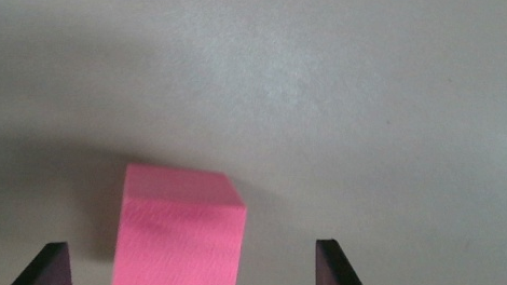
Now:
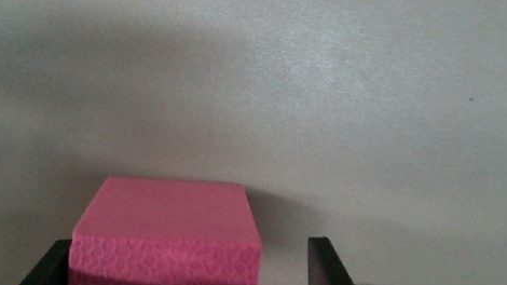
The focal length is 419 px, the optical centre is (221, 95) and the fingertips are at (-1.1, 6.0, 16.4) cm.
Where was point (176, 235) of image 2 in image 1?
[192, 202]
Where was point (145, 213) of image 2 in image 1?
[165, 188]
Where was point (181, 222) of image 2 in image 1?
[192, 195]
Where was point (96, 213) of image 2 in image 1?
[135, 185]
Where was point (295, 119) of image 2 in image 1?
[268, 129]
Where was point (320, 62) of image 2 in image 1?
[289, 89]
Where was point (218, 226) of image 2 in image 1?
[218, 198]
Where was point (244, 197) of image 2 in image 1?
[231, 183]
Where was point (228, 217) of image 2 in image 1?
[223, 194]
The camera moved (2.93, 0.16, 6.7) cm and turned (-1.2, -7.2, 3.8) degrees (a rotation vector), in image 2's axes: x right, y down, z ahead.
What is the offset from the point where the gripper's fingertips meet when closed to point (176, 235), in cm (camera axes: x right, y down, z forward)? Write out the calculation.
In image 1: (192, 202)
Lens distortion: small
Without the rotation = (192, 202) rotated by (1.2, 7.2, -3.8) degrees = (252, 193)
Disparity in x = 252 - 176 = 76 px
Pixels from centre = 252 - 221 = 31 px
Depth = (focal length · move right - pixels from centre · move ahead) / disparity = (419 · 2.93 - 31 · 6.7) / 76 = (1227.67 - 207.7) / 76 = 1019.97 / 76 = 13.4 cm
Right of the camera = (x - centre x) · depth / focal length = (176 - 221) · 13.4 / 419 = -1.4 cm
Down from the camera = (y - centre y) · depth / focal length = (235 - 95) · 13.4 / 419 = 4.5 cm
Offset = (right, down, depth) - fingertips = (-1.4, 4.5, 13.4) - (-1.1, 6.0, 16.4) = (-0.3, -1.5, -3.0) cm
Between the fingers? no
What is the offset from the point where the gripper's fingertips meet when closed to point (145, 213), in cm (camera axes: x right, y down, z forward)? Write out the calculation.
In image 1: (165, 188)
Lens distortion: small
Without the rotation = (165, 188) rotated by (1.2, 7.2, -3.8) degrees = (224, 180)
Disparity in x = 224 - 145 = 79 px
Pixels from centre = 224 - 221 = 3 px
Depth = (focal length · move right - pixels from centre · move ahead) / disparity = (419 · 2.93 - 3 · 6.7) / 79 = (1227.67 - 20.1) / 79 = 1207.57 / 79 = 15.3 cm
Right of the camera = (x - centre x) · depth / focal length = (145 - 221) · 15.3 / 419 = -2.8 cm
Down from the camera = (y - centre y) · depth / focal length = (213 - 95) · 15.3 / 419 = 4.3 cm
Offset = (right, down, depth) - fingertips = (-2.8, 4.3, 15.3) - (-1.1, 6.0, 16.4) = (-1.7, -1.7, -1.1) cm
Between the fingers? maybe
